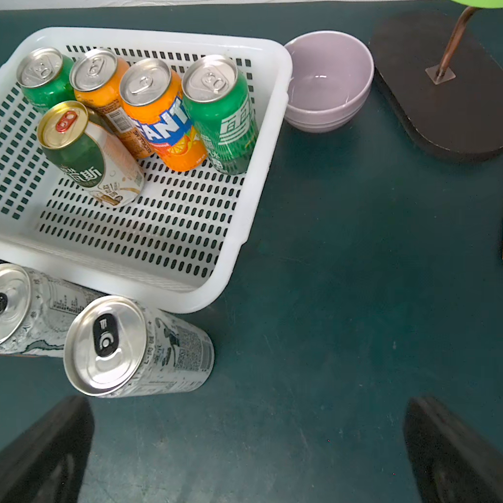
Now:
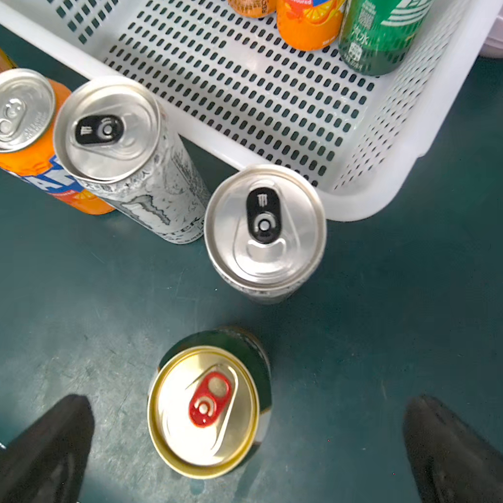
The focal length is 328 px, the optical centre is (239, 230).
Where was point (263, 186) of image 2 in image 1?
[103, 313]
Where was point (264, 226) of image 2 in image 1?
[106, 343]
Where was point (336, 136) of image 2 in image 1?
[223, 228]
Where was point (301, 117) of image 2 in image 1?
[194, 221]
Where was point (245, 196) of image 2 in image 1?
[92, 325]
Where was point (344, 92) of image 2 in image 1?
[224, 191]
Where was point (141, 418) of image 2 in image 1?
out of view
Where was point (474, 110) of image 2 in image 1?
[327, 173]
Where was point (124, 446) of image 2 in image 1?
out of view
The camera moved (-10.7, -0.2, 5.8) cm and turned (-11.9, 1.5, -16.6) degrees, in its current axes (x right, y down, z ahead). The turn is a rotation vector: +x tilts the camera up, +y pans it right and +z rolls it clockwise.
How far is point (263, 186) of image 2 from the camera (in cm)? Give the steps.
Same point in image 1: (103, 313)
Lens distortion: small, but non-square pixels can throw off triangulation
Depth ≈ 15.2 cm
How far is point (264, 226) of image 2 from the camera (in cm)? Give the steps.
Same point in image 1: (106, 343)
Lens distortion: small, but non-square pixels can throw off triangulation
Depth ≈ 14.7 cm
